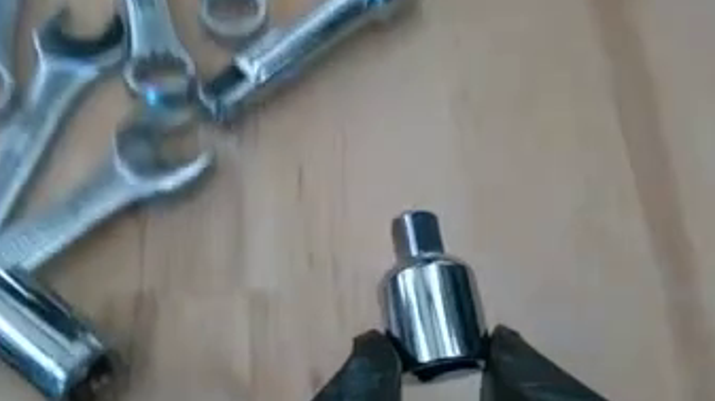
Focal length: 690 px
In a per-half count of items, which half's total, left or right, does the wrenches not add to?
Right

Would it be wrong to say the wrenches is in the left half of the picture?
No

